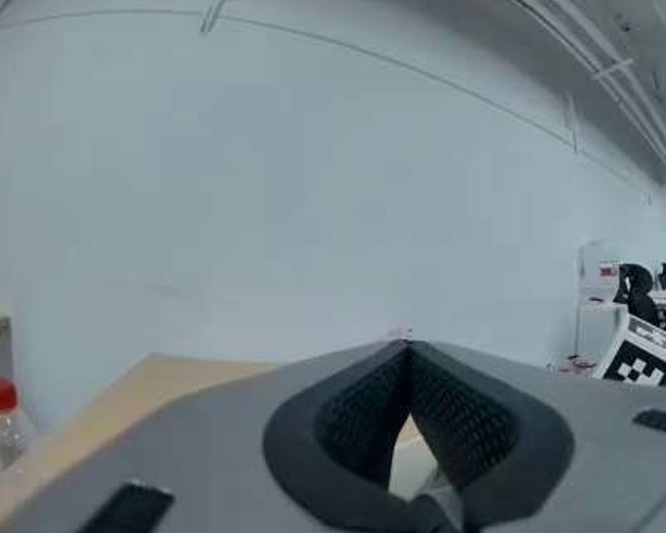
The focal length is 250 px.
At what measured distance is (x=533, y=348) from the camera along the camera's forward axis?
3.988ft

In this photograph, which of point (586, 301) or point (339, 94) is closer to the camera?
point (339, 94)

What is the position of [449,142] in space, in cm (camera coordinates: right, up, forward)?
(57.4, 63.0, 108.1)

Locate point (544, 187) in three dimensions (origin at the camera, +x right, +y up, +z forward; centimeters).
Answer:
(138.7, 48.8, 122.2)

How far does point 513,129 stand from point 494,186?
0.50 metres

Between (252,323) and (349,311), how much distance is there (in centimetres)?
36.3

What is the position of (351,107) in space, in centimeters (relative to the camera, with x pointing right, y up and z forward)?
(4.8, 69.9, 99.2)

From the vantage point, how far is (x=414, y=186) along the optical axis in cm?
105.5

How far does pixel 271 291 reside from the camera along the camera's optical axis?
974 mm

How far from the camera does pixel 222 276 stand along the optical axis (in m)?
0.94

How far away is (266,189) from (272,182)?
3.6cm

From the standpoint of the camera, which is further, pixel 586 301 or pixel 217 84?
pixel 586 301

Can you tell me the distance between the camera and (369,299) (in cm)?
103.4

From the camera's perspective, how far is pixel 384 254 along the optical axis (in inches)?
40.91

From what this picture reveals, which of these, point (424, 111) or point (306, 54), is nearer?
point (306, 54)

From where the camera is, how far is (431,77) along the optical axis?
3.465ft

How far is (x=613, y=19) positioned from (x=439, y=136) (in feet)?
9.98

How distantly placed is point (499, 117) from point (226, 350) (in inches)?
73.47

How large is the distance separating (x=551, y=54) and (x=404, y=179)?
2.40m

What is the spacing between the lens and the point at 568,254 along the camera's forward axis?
1.28 metres

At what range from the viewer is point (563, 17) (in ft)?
2.27
